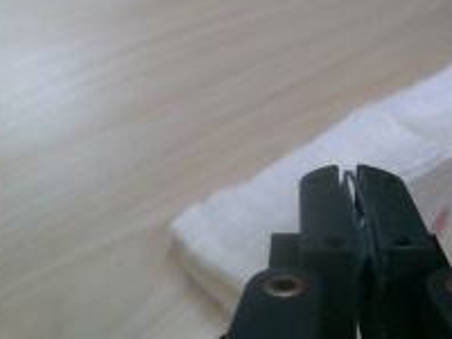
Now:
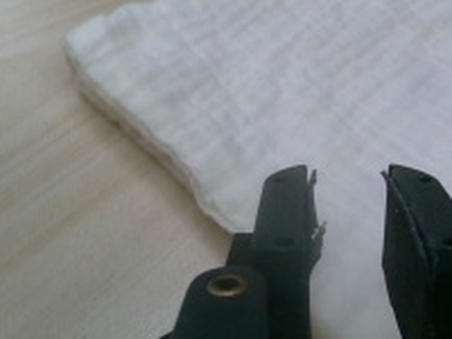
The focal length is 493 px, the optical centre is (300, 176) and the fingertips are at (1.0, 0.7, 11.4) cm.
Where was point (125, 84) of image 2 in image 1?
[221, 251]
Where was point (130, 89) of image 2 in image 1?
[225, 254]
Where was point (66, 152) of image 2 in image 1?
[179, 334]
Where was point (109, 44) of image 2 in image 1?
[205, 221]
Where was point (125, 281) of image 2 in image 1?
out of view
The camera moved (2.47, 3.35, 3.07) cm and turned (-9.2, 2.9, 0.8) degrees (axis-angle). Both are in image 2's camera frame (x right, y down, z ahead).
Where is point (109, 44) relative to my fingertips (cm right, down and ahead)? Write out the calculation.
Match in image 1: (205, 221)
Lens distortion: small
Corrected for the turn = (205, 221) rotated by (9.2, -2.9, -0.8) degrees = (179, 143)
Disparity in y = 143 − 44 = 99 px
Pixels from centre = 143 − 176 = -33 px
Depth = (focal length × move down − pixels from centre × move ahead) / disparity = (493 × 3.35 − (-33) × 3.07) / 99 = (1651.55 − (-101.31)) / 99 = 1752.86 / 99 = 17.7 cm
Right of the camera = (x − centre x) × depth / focal length = (109 − 300) × 17.7 / 493 = -6.9 cm
Down from the camera = (y − centre y) × depth / focal length = (44 − 176) × 17.7 / 493 = -4.7 cm
Offset = (right, down, depth) − fingertips = (-6.9, -4.7, 17.7) − (1.0, 0.7, 11.4) = (-7.9, -5.4, 6.3) cm
Between the fingers? no
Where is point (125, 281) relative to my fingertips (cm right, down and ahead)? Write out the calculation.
Match in image 1: out of view, so can't triangulate
Depth by eye ≈ 13.4 cm
Right of the camera = (x − centre x) × depth / focal length = (125 − 300) × 13.4 / 493 = -4.8 cm
Down from the camera = (y − centre y) × depth / focal length = (281 − 176) × 13.4 / 493 = 2.9 cm
Offset = (right, down, depth) − fingertips = (-4.8, 2.9, 13.4) − (1.0, 0.7, 11.4) = (-5.8, 2.2, 2.0) cm
Between the fingers? no
